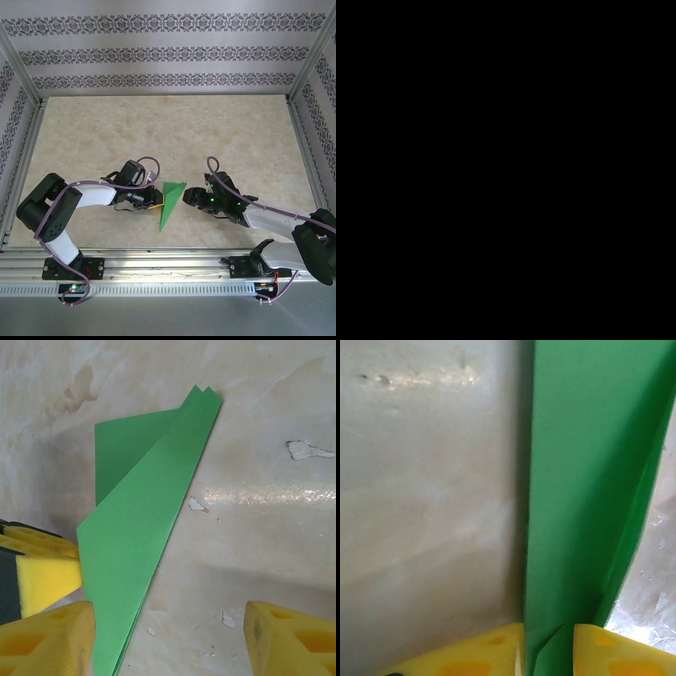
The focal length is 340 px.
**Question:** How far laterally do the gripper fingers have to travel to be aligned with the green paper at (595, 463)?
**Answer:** 14 millimeters to the right.

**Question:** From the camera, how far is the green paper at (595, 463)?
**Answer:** 105 millimeters.

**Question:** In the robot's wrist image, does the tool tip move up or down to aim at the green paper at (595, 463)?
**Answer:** Up.

